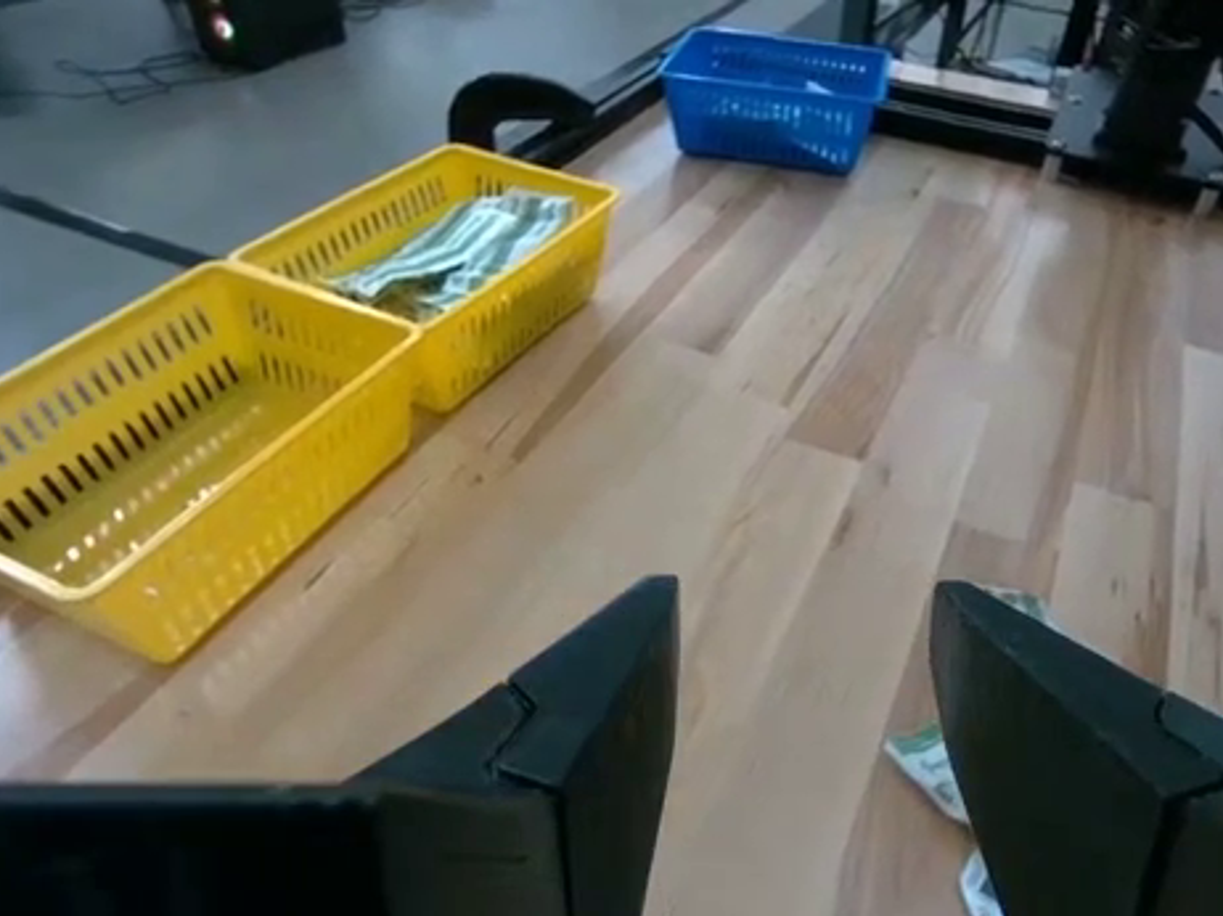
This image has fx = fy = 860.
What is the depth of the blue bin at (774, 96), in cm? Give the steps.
True span ≈ 14.2 cm
Edges: (665, 87), (873, 113)
Span in pixels = √((873 − 665)² + (113 − 87)²) = 210 px
Distance from the camera = focal length × true span / span in pixels = 860 × 14.2 / 210 = 58.2 cm
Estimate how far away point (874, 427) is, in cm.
40.4
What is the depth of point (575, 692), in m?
0.074
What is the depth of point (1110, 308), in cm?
50.0
